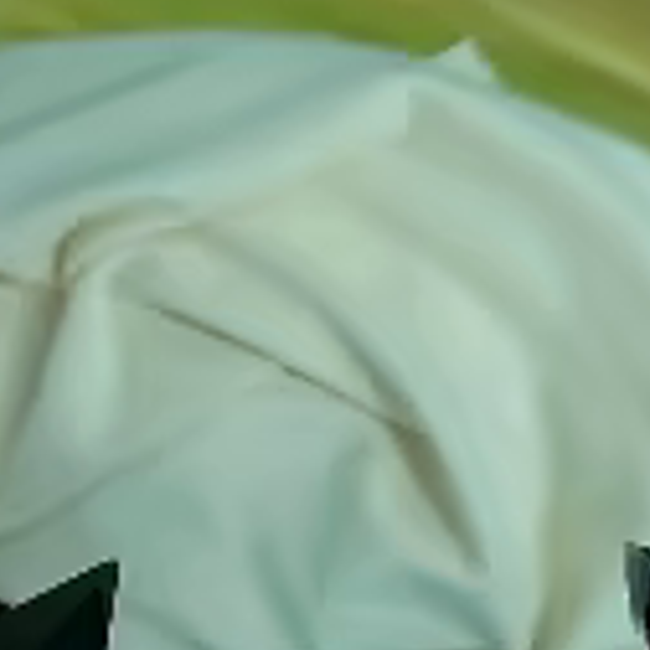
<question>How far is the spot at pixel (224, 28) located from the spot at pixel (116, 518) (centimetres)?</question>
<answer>About 13.9 cm, straight-line.</answer>
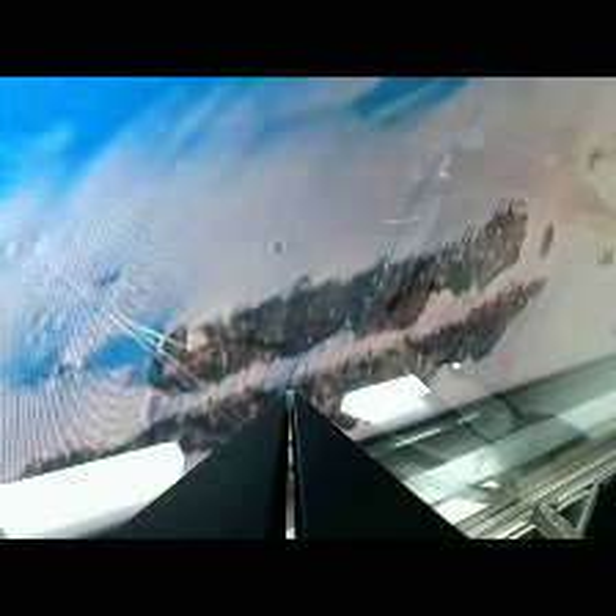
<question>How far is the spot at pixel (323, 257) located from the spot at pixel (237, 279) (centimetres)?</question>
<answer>About 5.0 cm, straight-line.</answer>
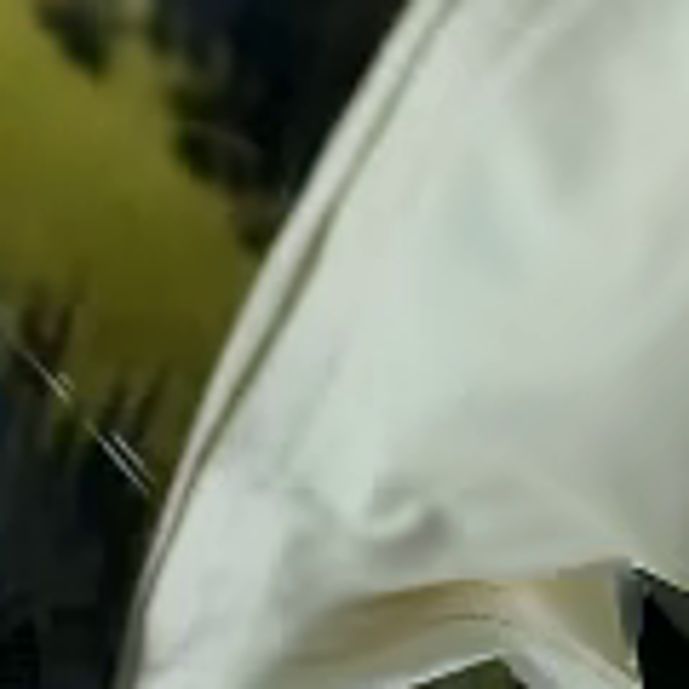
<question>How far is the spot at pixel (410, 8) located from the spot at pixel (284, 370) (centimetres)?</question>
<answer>About 7.1 cm, straight-line.</answer>
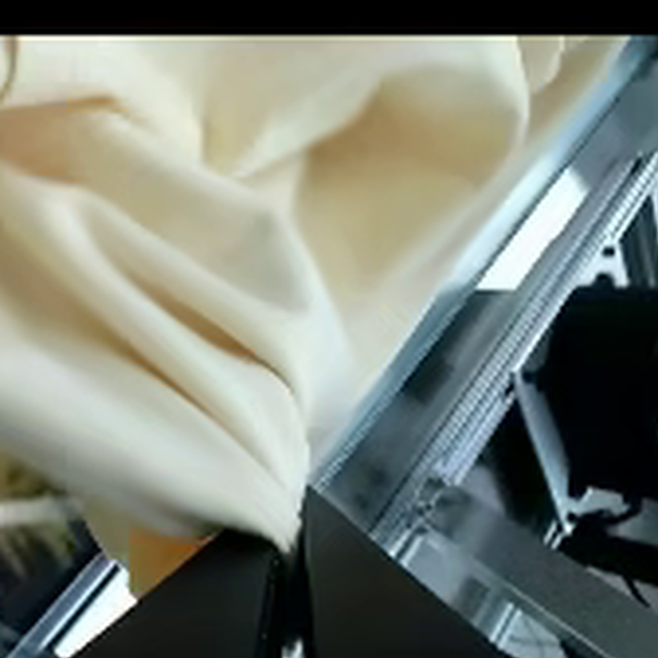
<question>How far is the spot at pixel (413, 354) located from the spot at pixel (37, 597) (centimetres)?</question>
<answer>About 25.1 cm, straight-line.</answer>
